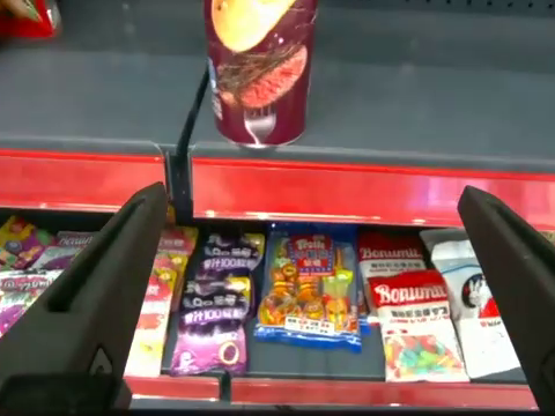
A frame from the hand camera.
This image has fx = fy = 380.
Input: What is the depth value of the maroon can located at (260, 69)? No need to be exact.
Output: roughly 210 mm
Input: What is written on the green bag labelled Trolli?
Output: That bag is mainly blue, not green.
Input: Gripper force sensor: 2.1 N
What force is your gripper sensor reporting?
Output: My gripper force sensor is reporting 2.1 N.
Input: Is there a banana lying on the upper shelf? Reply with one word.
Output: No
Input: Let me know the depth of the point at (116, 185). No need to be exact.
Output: roughly 250 mm
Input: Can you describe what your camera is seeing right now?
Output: I'm looking at two levels of store-style shelving with red front edges, with my dark gripper fingers reaching in from both sides. The upper shelf is mostly empty apart from a cylindrical container with food pictures on it and part of a red item in the corner. The lower level holds a row of colorful candy bags.
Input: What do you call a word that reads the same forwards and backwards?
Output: A word that reads the same in both directions is called a palindrome.
